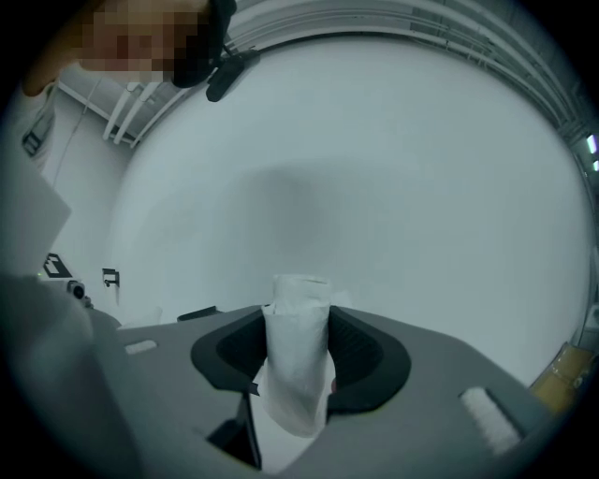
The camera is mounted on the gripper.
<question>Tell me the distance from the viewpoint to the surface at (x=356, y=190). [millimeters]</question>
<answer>roughly 219 mm</answer>
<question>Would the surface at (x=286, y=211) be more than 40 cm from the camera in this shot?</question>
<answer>no</answer>
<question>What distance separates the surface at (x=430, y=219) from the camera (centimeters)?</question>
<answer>roughly 18.1 cm</answer>
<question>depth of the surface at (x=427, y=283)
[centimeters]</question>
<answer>roughly 16.7 cm</answer>
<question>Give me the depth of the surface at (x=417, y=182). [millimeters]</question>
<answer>roughly 195 mm</answer>
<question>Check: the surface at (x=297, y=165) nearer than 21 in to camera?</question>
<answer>yes</answer>
